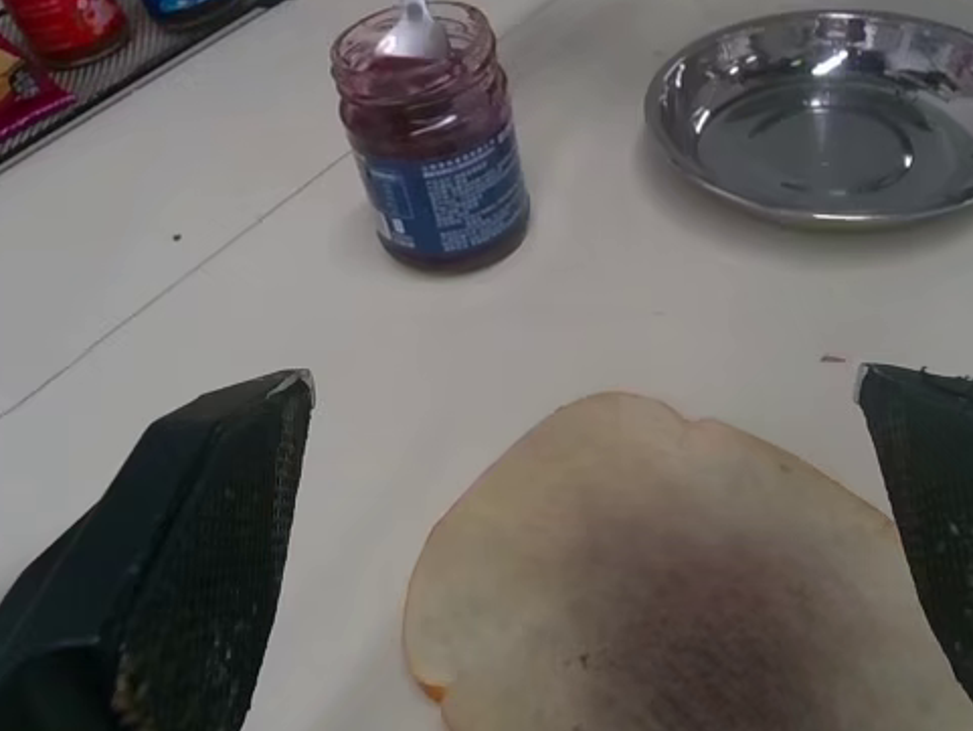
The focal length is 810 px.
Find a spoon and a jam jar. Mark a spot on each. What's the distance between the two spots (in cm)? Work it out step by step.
Spoon: at (415, 35), depth ~ 25.6 cm
Jam jar: at (429, 124), depth ~ 25.5 cm
Gap in the image plane ~ 2.9 cm
Depth gap = 25.6 - 25.5 = 0.1 cm
Total distance = sqrt(gap in the image plane**2 + depth gap**2) = sqrt(2.9**2 + 0.1**2) = 2.9 cm
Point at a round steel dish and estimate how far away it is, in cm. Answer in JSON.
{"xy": [812, 116], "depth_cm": 32.1}
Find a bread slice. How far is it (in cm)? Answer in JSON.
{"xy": [658, 616], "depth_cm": 18.0}
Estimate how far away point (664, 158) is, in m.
0.33
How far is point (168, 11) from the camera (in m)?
0.47
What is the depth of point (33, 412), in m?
0.28
